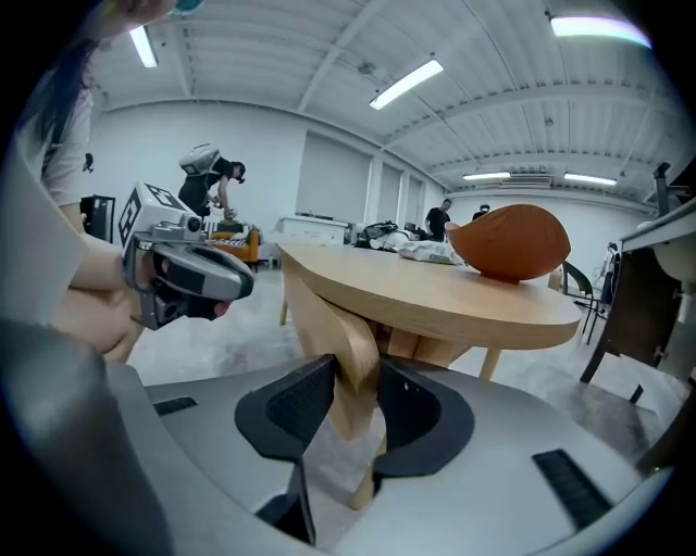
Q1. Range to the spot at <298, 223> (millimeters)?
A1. ~2187 mm

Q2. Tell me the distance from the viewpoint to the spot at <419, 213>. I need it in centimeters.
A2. ~418.5 cm

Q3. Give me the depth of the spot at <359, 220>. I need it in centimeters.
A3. ~344.3 cm

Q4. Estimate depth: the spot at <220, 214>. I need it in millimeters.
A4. ~2015 mm

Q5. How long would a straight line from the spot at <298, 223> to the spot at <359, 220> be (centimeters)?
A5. ~160.3 cm

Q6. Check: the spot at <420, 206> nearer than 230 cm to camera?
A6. No

